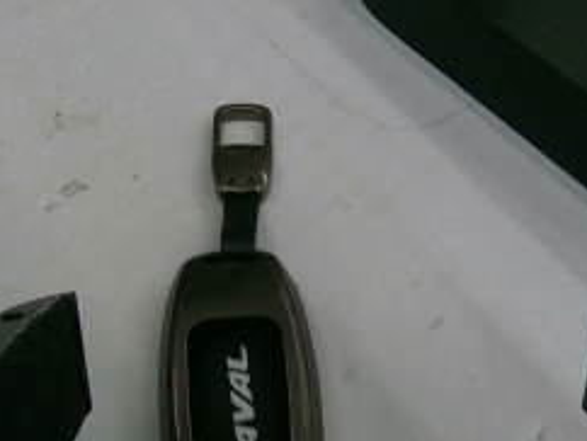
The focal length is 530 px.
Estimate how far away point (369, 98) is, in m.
0.203
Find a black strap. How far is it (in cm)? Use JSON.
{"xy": [241, 202], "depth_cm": 17.0}
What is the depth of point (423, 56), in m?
0.214
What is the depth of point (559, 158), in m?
0.189
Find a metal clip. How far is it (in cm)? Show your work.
Position in the image: (241, 153)
Opposite edges: (214, 151), (270, 151)
Apparent size = 270 - 214 = 56 px
Physical size ≈ 1.9 cm
Distance from the camera = focal length * physical size / apparent size = 530 * 1.9 / 56 = 18.0 cm
